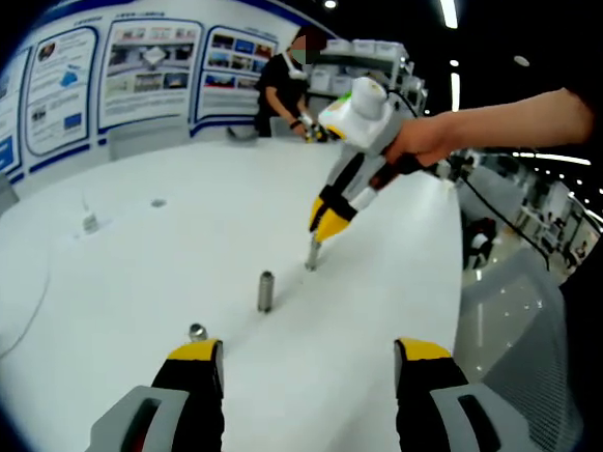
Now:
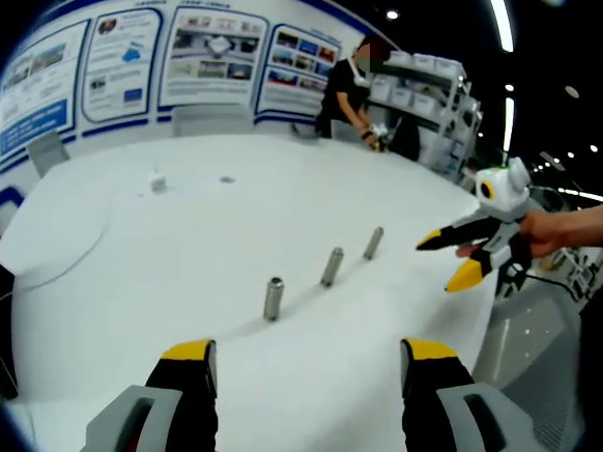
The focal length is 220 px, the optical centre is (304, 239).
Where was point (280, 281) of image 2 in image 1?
[199, 327]
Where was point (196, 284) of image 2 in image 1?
[131, 332]
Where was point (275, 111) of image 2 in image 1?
[214, 116]
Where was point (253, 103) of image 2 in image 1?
[191, 111]
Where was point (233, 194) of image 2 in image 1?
[166, 217]
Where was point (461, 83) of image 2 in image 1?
[403, 64]
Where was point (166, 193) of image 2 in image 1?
[99, 230]
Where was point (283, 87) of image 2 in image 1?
[221, 90]
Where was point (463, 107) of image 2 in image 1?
[407, 87]
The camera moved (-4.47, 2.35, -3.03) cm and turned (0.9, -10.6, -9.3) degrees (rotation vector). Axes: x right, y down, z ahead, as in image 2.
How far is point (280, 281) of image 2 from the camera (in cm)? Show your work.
Match in image 1: (199, 327)
Lens distortion: too large to triangulate
Estimated depth: about 19.8 cm
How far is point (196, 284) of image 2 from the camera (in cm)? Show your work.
Match in image 1: (131, 332)
Lens distortion: too large to triangulate
Estimated depth: about 23.8 cm
